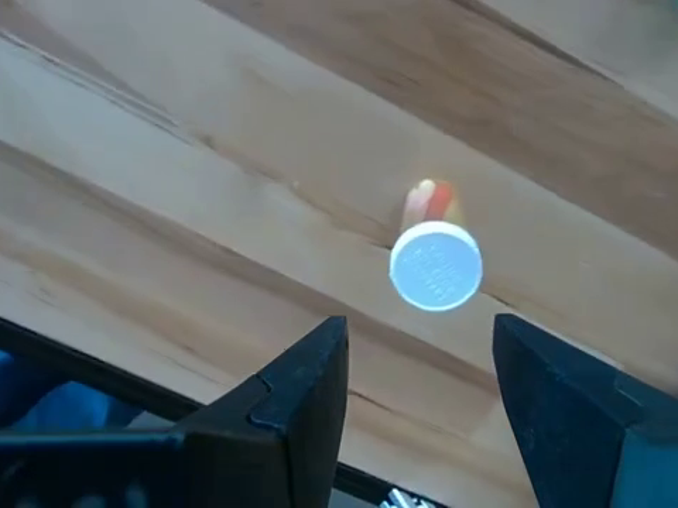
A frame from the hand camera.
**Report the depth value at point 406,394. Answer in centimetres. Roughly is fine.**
23

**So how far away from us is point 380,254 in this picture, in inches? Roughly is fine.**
8

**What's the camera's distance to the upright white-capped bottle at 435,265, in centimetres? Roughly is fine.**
12

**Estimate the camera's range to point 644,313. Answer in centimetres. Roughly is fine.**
19

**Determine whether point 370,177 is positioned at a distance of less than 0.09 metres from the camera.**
no

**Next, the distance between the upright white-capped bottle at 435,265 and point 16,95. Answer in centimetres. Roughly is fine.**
18

